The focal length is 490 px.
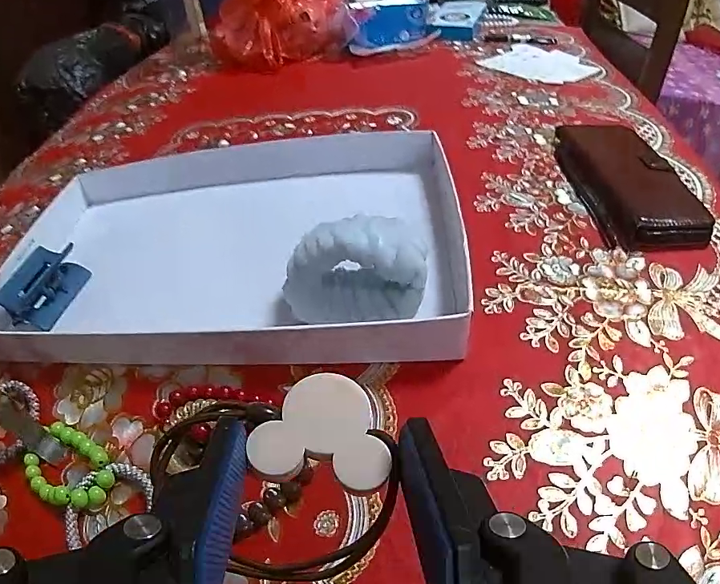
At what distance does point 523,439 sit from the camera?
217 mm

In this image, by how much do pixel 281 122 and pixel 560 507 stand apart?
1.509 ft

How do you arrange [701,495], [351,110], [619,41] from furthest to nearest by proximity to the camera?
[619,41]
[351,110]
[701,495]

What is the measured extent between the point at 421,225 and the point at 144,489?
0.794ft

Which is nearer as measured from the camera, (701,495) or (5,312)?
(701,495)

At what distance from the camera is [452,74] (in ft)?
1.918

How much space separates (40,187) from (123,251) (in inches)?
10.00

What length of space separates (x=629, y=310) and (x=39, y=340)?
360 mm

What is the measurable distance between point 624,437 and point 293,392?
172 millimetres

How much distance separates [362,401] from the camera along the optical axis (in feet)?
0.420

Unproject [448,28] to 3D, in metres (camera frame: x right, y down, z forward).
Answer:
(0.148, -0.417, 0.698)

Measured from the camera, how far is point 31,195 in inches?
18.99

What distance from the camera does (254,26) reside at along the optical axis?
66.1 cm

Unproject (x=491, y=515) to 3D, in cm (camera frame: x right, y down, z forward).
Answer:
(2.5, 4.0, 8.2)

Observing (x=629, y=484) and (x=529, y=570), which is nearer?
(x=529, y=570)

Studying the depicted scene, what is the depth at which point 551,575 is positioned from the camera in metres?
0.063

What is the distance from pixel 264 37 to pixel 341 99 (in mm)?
223

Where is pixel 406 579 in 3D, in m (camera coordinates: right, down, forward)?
(0.021, 0.115, 0.175)

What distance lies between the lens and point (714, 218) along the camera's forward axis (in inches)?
12.85

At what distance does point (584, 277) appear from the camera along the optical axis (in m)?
0.291

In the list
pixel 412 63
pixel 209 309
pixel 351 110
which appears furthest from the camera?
pixel 412 63

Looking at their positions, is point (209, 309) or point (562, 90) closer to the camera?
point (209, 309)

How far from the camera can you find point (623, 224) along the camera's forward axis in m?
0.315
